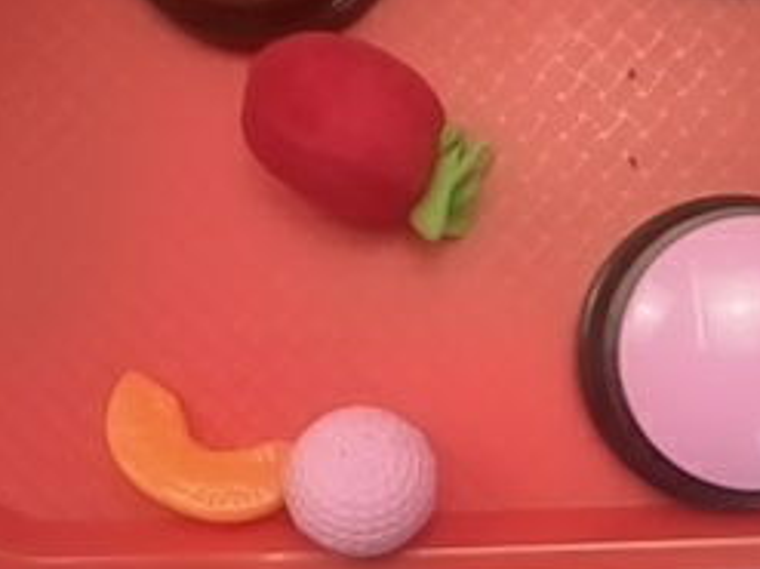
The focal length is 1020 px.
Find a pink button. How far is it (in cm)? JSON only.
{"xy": [749, 349], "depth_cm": 25.8}
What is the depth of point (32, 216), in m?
0.291
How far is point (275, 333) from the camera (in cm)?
28.9
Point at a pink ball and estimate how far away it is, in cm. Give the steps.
Pixel: (361, 481)
Edge pixels: (284, 482), (438, 482)
Apparent span = 438 − 284 = 154 px
True span ≈ 4.1 cm
Depth = focal length × true span ÷ apparent span = 1020 × 4.1 ÷ 154 = 27.2 cm
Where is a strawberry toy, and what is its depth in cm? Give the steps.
Pixel: (343, 127)
Edge pixels: (246, 77), (477, 193)
Apparent span = √((477 − 246)² + (193 − 77)²) = 258 px
True span ≈ 6.6 cm
Depth = focal length × true span ÷ apparent span = 1020 × 6.6 ÷ 258 = 26.1 cm
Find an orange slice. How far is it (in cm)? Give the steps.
Pixel: (180, 456)
Edge pixels: (106, 417), (280, 502)
Apparent span = √((280 − 106)² + (502 − 417)²) = 194 px
True span ≈ 5.5 cm
Depth = focal length × true span ÷ apparent span = 1020 × 5.5 ÷ 194 = 28.9 cm
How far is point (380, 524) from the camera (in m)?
0.269
